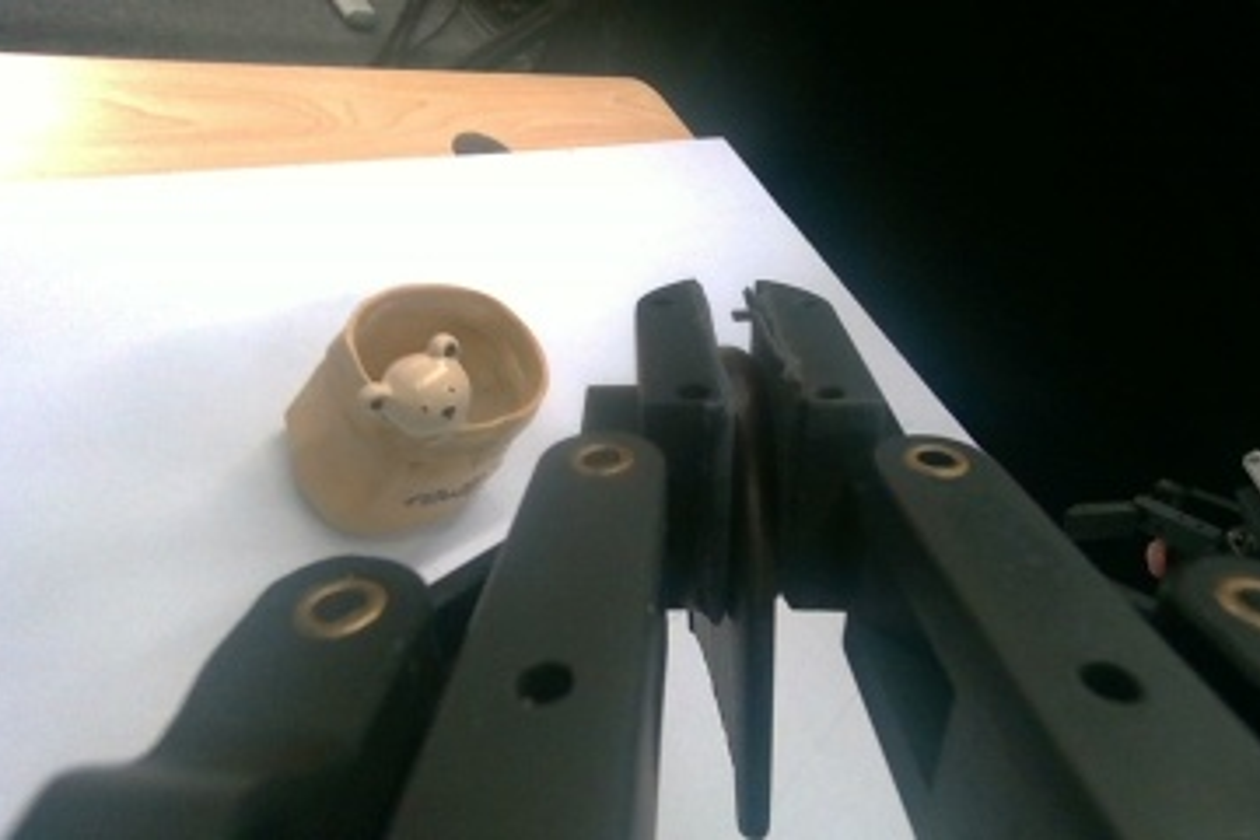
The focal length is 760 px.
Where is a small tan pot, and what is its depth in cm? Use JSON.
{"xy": [390, 477], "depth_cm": 27.1}
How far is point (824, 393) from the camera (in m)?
0.089
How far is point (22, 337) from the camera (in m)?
0.274
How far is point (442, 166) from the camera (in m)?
0.452
